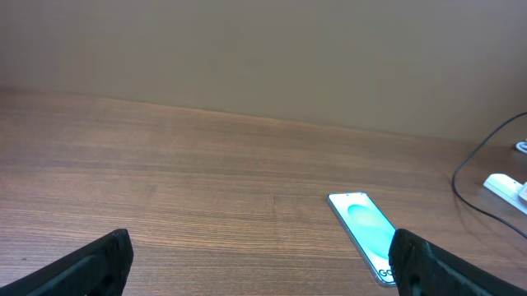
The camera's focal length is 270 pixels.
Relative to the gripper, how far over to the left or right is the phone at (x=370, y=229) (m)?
0.141 metres right
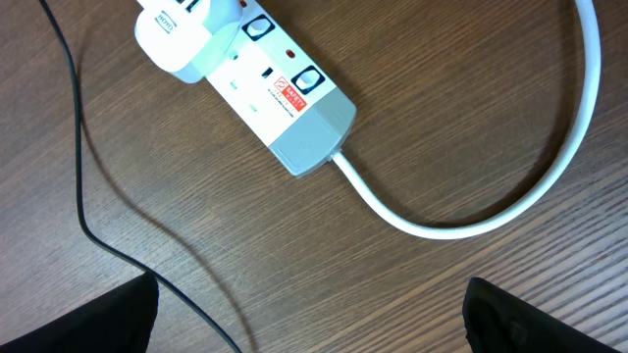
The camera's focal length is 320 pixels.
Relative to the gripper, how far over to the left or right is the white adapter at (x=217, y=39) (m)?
0.062 metres left
